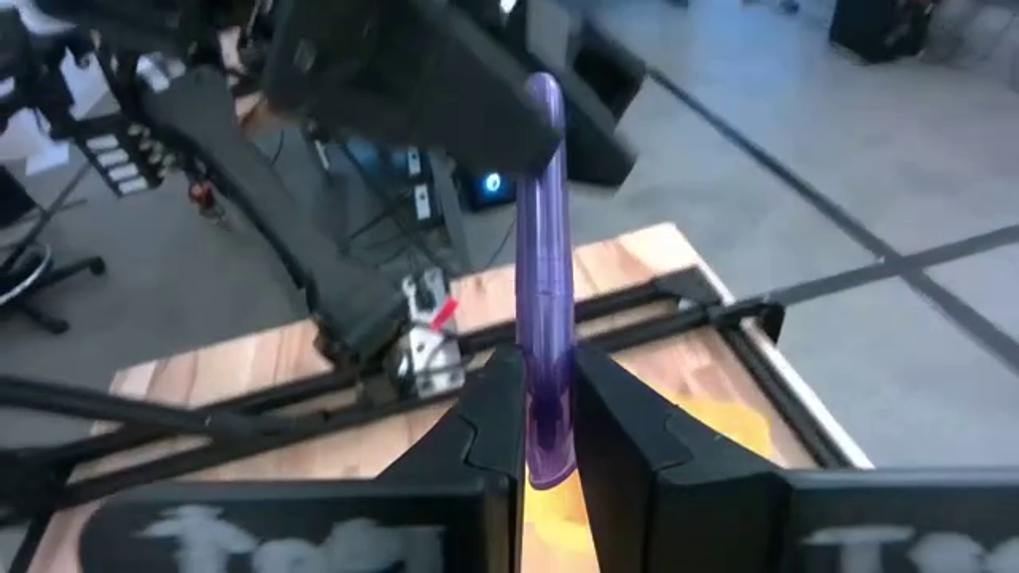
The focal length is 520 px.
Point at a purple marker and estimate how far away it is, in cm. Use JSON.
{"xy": [543, 239], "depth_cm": 10.6}
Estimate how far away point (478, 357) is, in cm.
58.1
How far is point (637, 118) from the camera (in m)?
2.747
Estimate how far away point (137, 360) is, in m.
1.867
